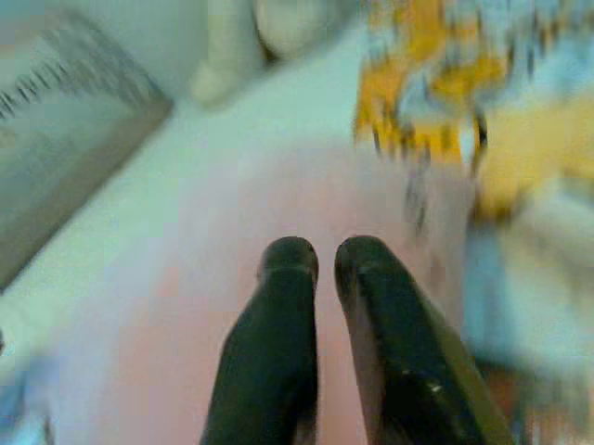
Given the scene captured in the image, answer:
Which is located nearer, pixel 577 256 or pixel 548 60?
pixel 577 256

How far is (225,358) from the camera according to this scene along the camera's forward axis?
64 mm

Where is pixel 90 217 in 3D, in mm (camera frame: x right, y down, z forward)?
(-519, -9, 952)

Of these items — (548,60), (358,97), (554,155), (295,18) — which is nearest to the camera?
(554,155)

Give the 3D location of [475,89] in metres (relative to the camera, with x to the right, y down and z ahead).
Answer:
(0.208, -0.152, 0.431)

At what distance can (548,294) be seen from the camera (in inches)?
9.11

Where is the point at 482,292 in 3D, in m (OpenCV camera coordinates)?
(0.127, 0.049, 0.255)

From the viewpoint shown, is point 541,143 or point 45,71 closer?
point 541,143

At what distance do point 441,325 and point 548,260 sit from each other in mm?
232

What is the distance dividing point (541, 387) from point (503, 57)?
15.84 inches

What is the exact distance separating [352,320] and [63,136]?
1.237 meters

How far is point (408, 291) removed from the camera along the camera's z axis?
72mm

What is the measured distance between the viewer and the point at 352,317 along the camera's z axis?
3.20 inches

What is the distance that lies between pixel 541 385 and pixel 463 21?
0.594 metres

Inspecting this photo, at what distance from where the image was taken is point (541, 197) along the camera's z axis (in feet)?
0.795

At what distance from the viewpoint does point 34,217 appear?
0.959 meters

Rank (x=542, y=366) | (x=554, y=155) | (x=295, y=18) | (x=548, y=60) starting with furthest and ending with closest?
(x=295, y=18)
(x=548, y=60)
(x=554, y=155)
(x=542, y=366)

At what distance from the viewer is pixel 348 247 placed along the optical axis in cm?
9.5

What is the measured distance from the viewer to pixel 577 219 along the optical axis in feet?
0.707

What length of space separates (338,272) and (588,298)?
0.203 m

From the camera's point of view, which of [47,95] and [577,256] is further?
[47,95]

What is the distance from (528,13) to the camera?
19.80 inches

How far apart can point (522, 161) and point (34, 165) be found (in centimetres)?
112.0
